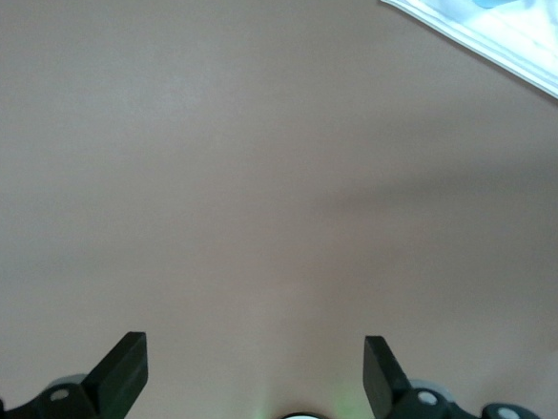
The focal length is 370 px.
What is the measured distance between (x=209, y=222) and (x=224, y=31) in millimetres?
264

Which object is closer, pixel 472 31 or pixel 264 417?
pixel 472 31

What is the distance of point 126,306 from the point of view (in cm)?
59.4

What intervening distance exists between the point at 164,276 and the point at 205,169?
0.185 m

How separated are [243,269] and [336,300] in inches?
6.19

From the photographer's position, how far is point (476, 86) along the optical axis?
0.498 m

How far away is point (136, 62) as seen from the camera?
0.489 m

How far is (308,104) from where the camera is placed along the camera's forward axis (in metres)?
0.505

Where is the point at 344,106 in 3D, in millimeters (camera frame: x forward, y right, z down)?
(506, 90, -141)

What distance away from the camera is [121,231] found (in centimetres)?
55.9

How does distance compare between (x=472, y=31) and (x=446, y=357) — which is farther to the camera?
(x=446, y=357)

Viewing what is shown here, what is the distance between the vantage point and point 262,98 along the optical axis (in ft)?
1.647

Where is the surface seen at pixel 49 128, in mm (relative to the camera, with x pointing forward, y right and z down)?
(515, -322, -113)

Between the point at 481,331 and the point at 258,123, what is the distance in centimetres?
49.3

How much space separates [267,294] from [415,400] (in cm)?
49.9

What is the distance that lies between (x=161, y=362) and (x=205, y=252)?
220 millimetres

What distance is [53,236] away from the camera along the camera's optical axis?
0.562 metres

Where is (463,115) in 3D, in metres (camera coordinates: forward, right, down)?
(0.510, 0.255, -0.129)

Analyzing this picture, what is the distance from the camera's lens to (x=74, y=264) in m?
0.575

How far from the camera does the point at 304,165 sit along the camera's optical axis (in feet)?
1.740
